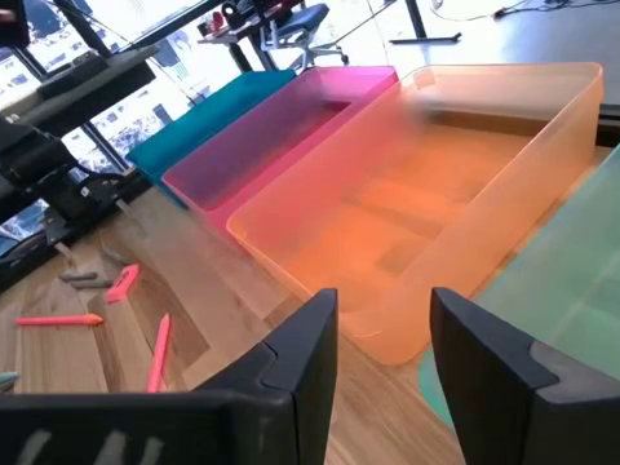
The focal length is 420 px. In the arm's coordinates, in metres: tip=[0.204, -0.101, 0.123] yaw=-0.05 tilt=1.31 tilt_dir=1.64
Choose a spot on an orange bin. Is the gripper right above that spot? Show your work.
Orange bin: pixel (433, 221)
Spot straight below the gripper: below the picture
Gap right in the picture ≈ 0.005 m
Gap up in the picture ≈ 0.205 m
Picture right, in the arm's axes = (cos(yaw), sin(yaw)) = (cos(-0.05), sin(-0.05)) = (0.999, -0.050)
Picture up, in the arm's axes = (-sin(yaw), cos(yaw)) = (0.050, 0.999)
Move = gap right × picture right + gap up × picture up = 0.005 × (0.999, -0.050) + 0.205 × (0.050, 0.999) = (0.015, 0.205) m
Target = tip + move = (0.204, -0.101) + (0.015, 0.205) = (0.219, 0.104) m
Distance to move = √(0.015² + 0.205²) = 0.206 m
Lined up (within 0.02 m)? 0.206 ≥ 0.02, so no
